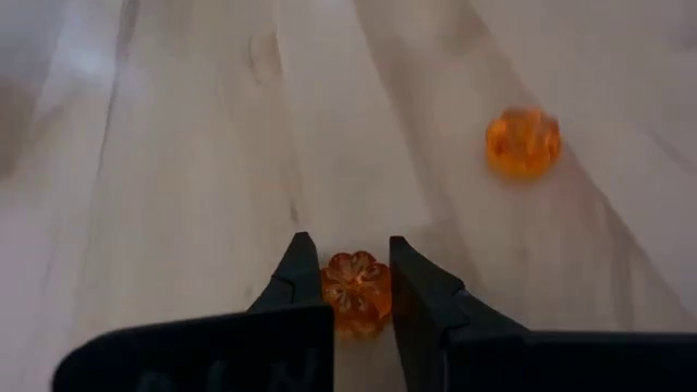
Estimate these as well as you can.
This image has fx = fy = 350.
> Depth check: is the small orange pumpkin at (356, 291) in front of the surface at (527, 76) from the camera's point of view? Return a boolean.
True
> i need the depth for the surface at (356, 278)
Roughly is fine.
10 centimetres, roughly.
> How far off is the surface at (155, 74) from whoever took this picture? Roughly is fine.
18 centimetres, roughly.
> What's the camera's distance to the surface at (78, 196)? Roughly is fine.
Roughly 15 centimetres.
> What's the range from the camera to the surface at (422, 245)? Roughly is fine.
Its depth is about 11 centimetres.
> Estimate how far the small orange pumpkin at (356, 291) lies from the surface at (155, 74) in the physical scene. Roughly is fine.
roughly 16 centimetres
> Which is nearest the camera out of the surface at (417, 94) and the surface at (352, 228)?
The closer one is the surface at (352, 228).
